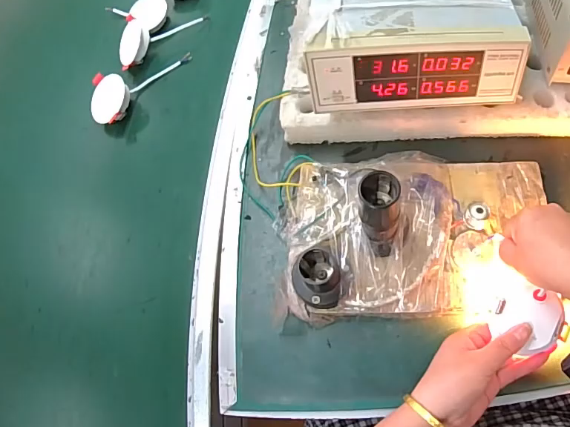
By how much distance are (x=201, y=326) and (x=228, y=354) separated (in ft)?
0.163

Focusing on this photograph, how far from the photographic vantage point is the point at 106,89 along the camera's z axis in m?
0.639

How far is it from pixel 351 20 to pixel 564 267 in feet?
0.956

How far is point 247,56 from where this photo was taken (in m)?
0.626

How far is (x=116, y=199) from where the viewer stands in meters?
0.608

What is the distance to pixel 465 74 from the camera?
0.397m

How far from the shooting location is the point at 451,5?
0.390 metres

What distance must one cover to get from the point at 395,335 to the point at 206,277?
21.8 centimetres

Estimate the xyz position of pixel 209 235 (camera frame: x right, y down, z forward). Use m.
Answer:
(-0.091, 0.027, 0.534)

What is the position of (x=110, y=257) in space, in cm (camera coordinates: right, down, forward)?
(-23.5, 6.1, 57.2)

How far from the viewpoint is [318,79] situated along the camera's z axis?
16.60 inches

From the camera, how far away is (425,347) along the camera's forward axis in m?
0.424

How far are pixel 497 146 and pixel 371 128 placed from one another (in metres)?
0.153

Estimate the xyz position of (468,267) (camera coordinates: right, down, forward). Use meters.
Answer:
(0.178, 0.056, 0.421)

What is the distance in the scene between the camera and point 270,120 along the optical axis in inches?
22.20

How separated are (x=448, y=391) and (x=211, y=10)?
2.229 feet

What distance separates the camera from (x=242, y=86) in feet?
1.981
